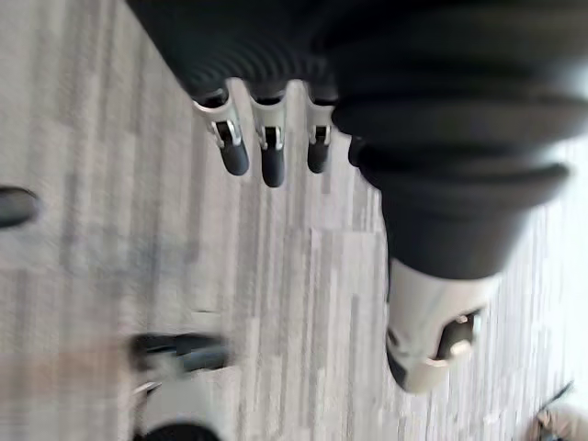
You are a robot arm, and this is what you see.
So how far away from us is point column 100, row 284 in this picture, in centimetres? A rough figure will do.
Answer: 52 cm
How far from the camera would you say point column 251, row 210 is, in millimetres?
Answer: 661 mm
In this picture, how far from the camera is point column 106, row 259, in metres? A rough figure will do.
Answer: 0.53 m
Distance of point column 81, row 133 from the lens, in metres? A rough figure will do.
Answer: 0.50 m
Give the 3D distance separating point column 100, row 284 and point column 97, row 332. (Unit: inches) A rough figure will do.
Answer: 4 in
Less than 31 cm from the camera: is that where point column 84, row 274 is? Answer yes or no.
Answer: no
